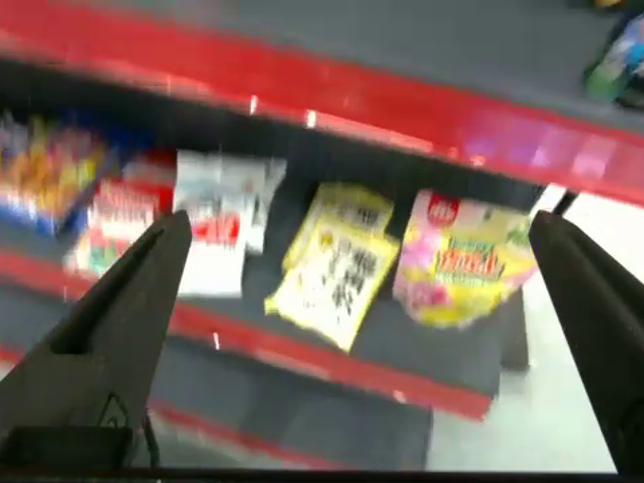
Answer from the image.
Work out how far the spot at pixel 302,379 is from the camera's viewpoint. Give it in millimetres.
976 millimetres

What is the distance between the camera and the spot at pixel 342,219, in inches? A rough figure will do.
28 inches

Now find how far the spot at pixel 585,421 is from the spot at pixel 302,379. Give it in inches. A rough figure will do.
28 inches

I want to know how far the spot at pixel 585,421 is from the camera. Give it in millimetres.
1061 millimetres

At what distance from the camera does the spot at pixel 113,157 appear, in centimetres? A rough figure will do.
74 centimetres

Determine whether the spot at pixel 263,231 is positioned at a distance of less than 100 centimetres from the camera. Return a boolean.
true

